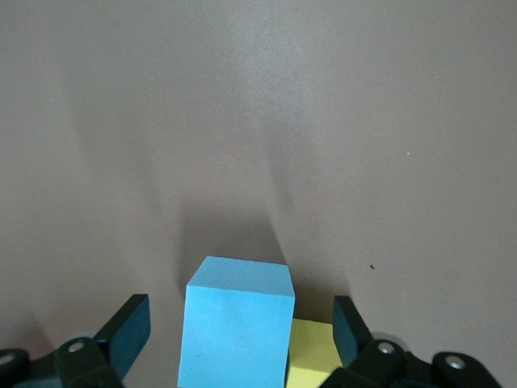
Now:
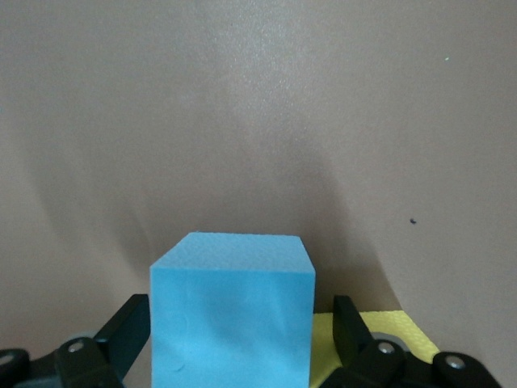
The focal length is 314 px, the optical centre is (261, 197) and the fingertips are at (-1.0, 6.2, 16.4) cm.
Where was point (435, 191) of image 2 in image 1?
[390, 247]
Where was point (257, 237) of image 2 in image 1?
[256, 264]
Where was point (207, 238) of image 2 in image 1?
[220, 263]
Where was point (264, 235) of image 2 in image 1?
[262, 263]
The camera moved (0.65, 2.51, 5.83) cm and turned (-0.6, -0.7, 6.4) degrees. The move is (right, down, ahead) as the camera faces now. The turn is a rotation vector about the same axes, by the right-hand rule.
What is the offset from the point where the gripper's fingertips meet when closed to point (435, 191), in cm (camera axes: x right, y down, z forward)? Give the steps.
Match in image 1: (390, 247)
Lens distortion: small
With the camera's turn undone = (390, 247) rotated by (0.6, 0.7, -6.4) degrees = (399, 229)
Disparity in y = 229 - 191 = 38 px
Pixels from centre = 229 - 197 = 32 px
Depth = (focal length × move down - pixels from centre × move ahead) / disparity = (314 × 2.51 - 32 × 5.83) / 38 = (788.14 - 186.56) / 38 = 601.58 / 38 = 15.8 cm
Right of the camera = (x - centre x) × depth / focal length = (435 - 261) × 15.8 / 314 = 8.8 cm
Down from the camera = (y - centre y) × depth / focal length = (191 - 197) × 15.8 / 314 = -0.3 cm
Offset = (right, down, depth) - fingertips = (8.8, -0.3, 15.8) - (-1.0, 6.2, 16.4) = (9.8, -6.5, -0.6) cm
Between the fingers? no
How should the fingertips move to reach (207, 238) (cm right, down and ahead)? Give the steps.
Match in image 1: (220, 263)
Lens distortion: small
With the camera's turn undone = (220, 263) rotated by (0.6, 0.7, -6.4) degrees = (231, 263)
Disparity in y = 263 - 238 = 25 px
Pixels from centre = 263 - 197 = 66 px
Depth = (focal length × move down - pixels from centre × move ahead) / disparity = (314 × 2.51 - 66 × 5.83) / 25 = (788.14 - 384.78) / 25 = 403.36 / 25 = 16.1 cm
Right of the camera = (x - centre x) × depth / focal length = (207 - 261) × 16.1 / 314 = -2.8 cm
Down from the camera = (y - centre y) × depth / focal length = (238 - 197) × 16.1 / 314 = 2.1 cm
Offset = (right, down, depth) - fingertips = (-2.8, 2.1, 16.1) - (-1.0, 6.2, 16.4) = (-1.8, -4.1, -0.3) cm
Between the fingers? no
